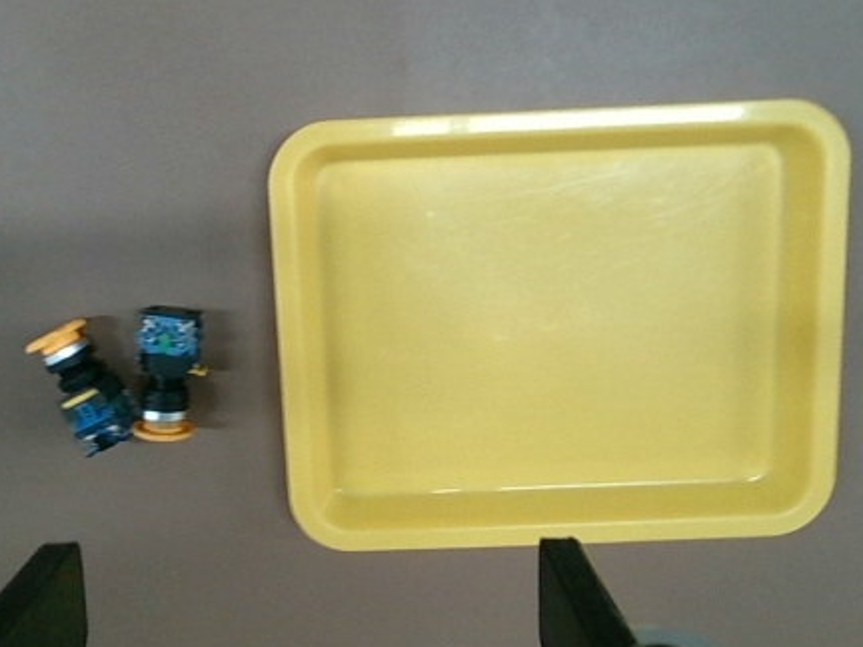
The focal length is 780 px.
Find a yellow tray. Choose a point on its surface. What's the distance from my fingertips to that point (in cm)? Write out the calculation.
Where the fingertips would meet: at (311, 552), depth ~ 16.4 cm
Yellow tray: at (560, 322), depth ~ 48.2 cm
Ahead = object depth - fingertip depth = 48.2 - 16.4 = 31.8 cm
Right of the fingertips ~ 13.4 cm
Down from the fingertips ~ -2.8 cm
Straight-line distance = sqrt(ahead**2 + right**2 + down**2) = sqrt(31.8**2 + 13.4**2 + (-2.8)**2) = 34.6 cm
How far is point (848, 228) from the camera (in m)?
0.47
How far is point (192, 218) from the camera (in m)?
0.48
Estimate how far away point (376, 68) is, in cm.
46.3
